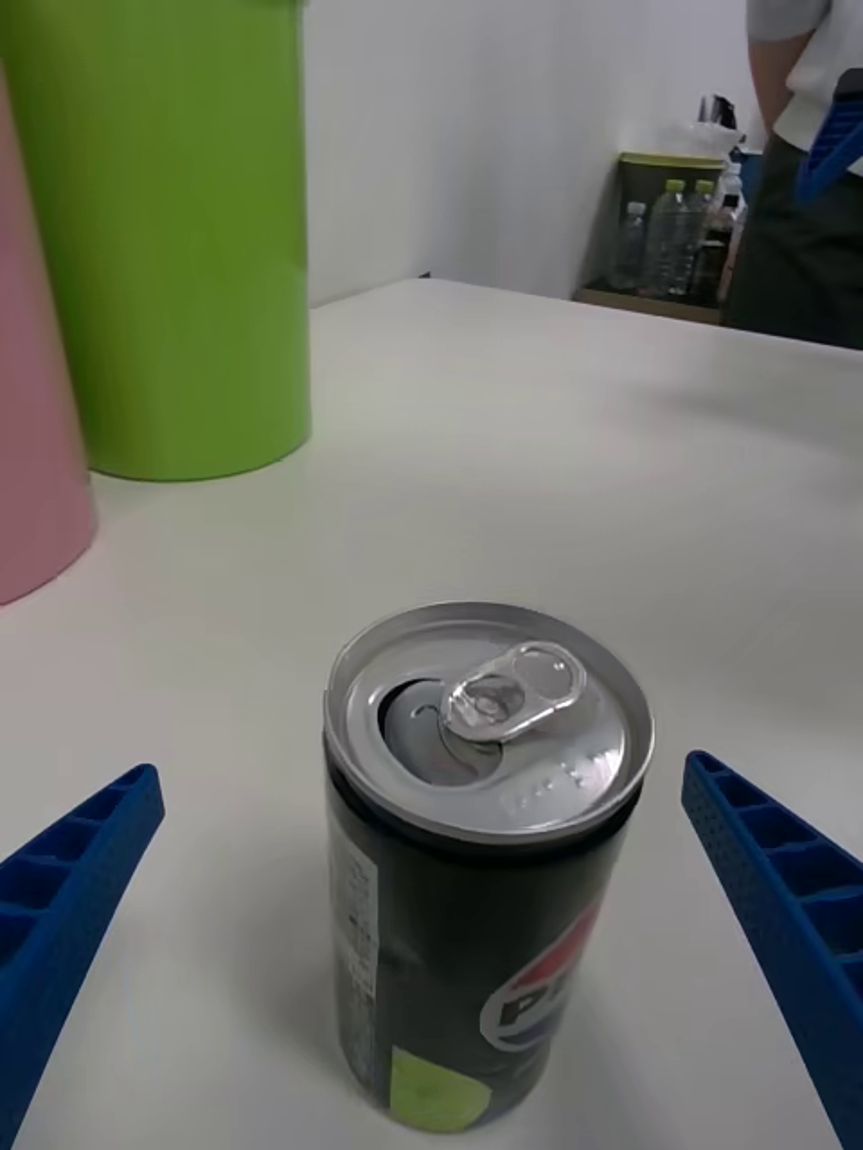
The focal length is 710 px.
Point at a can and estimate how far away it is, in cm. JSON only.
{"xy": [484, 845], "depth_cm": 9.5}
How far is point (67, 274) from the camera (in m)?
0.326
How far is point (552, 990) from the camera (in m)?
0.123
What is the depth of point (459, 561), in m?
0.339
